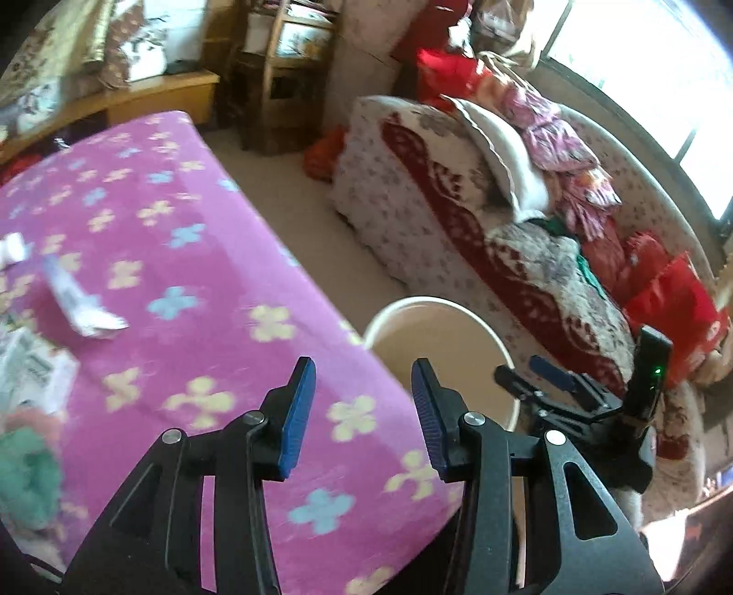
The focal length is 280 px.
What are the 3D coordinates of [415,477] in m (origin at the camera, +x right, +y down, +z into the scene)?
(0.042, 0.145, 0.194)

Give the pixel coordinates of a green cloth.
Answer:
(25, 476)

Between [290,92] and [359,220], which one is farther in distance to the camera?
[290,92]

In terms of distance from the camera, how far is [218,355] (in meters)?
0.205

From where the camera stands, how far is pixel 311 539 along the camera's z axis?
0.143 meters

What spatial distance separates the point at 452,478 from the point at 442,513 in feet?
0.576

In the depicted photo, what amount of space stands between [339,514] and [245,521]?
0.162 metres

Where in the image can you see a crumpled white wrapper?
(77, 301)

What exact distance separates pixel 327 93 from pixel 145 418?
1.534m

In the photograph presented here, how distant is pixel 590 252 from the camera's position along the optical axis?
69.0 cm

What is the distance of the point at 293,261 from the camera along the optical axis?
0.293 meters

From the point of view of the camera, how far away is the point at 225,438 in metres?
0.065

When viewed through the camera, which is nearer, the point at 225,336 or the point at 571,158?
the point at 225,336

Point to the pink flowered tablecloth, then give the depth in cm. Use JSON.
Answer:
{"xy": [192, 256], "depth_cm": 25.1}

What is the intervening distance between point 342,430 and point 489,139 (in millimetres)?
722

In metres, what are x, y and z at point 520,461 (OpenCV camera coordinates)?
(0.046, 0.047, 0.063)

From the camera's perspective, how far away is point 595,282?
0.635 meters

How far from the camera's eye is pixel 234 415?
0.182 meters

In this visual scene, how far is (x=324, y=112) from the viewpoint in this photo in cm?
124.4
